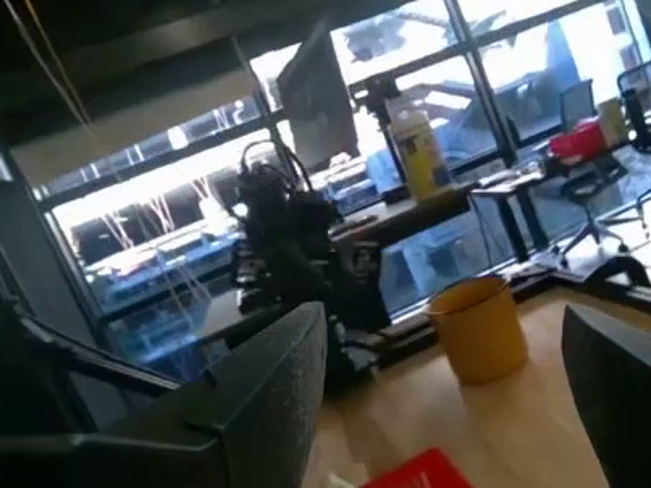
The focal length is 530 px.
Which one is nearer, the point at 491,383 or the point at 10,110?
the point at 491,383

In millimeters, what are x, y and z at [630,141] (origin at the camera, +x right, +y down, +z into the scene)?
(1540, -518, 2451)

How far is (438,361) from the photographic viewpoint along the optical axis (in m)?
0.693

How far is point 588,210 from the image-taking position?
323.7 cm

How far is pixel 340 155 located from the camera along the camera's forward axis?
1335 millimetres

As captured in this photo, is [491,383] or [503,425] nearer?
[503,425]

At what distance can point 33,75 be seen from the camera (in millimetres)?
3021

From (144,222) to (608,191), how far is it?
9.569 feet

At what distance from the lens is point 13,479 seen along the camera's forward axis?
0.040 meters

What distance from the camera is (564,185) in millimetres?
3240

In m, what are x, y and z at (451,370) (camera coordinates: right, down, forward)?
(0.159, 0.160, 0.648)

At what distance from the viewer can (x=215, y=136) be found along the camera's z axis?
3198mm

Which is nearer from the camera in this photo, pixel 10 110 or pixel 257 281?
pixel 257 281

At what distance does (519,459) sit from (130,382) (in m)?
0.548

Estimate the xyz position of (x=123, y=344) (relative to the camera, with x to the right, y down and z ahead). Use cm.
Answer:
(-118.0, 59.8, 331.6)

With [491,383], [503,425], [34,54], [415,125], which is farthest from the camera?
[34,54]

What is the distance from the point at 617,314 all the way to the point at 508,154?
295.6 centimetres

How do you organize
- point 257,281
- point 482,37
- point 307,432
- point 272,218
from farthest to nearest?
point 482,37 > point 272,218 > point 257,281 > point 307,432

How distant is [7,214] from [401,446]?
2.609 meters

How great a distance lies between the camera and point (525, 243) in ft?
10.516

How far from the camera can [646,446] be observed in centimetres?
7.1

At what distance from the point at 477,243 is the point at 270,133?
145.4 centimetres

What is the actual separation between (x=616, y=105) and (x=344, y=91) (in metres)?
1.907
